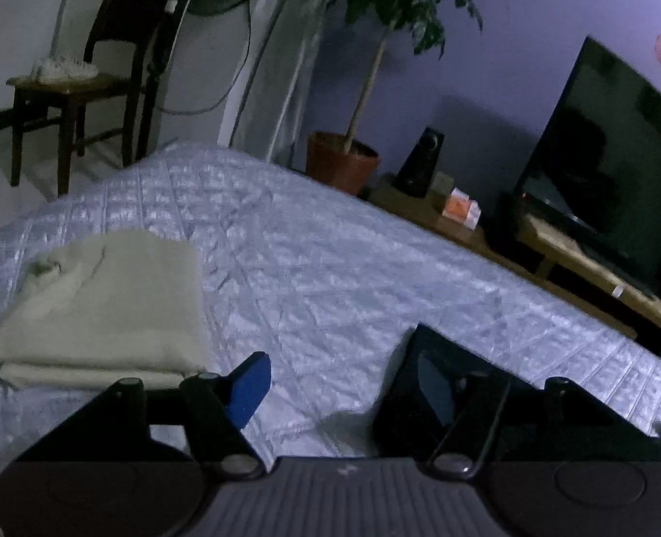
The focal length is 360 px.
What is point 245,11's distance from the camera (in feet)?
2.976

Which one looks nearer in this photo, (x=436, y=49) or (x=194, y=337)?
(x=194, y=337)

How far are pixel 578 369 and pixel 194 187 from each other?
2.091 feet

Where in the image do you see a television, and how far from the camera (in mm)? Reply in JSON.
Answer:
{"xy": [626, 178], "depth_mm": 897}

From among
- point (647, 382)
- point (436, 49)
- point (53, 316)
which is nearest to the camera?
point (53, 316)

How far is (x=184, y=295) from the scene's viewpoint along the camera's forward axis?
275mm

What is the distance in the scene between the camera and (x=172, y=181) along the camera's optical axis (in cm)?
51.2

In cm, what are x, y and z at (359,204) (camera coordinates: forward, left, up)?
(65.2, -5.1, 11.6)

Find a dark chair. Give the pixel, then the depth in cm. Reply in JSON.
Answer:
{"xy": [77, 91], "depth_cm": 81.9}

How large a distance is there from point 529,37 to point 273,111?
3.290ft

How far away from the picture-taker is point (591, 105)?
84.7 centimetres

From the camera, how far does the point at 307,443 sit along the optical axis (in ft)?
0.802

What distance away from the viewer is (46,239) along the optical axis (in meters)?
0.312

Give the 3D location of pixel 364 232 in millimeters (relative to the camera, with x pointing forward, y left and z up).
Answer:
(563, -52, 57)

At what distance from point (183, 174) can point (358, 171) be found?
64.5 centimetres

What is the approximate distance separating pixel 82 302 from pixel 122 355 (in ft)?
0.170

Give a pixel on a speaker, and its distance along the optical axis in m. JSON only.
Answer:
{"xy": [420, 164], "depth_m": 1.187}

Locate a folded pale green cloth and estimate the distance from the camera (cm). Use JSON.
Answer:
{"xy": [102, 304], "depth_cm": 22.2}

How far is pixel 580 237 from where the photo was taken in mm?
1045

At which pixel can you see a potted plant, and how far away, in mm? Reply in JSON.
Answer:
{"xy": [345, 164], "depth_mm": 1054}

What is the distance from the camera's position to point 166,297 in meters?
0.260

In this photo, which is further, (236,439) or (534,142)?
(534,142)
